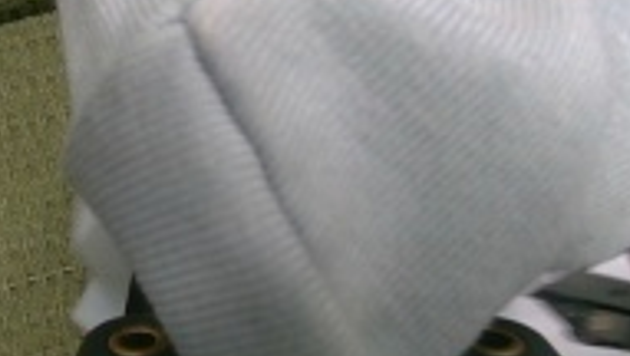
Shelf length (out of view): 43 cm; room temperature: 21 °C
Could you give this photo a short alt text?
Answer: Pale grey ribbed cloth close up
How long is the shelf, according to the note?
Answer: 43 cm
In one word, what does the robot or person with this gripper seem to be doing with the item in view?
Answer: Holding
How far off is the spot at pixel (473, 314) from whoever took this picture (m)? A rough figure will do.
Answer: 0.07 meters.
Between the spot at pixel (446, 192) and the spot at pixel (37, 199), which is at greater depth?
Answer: The spot at pixel (37, 199).
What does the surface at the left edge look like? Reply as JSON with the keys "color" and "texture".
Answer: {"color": "olive green", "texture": "woven"}
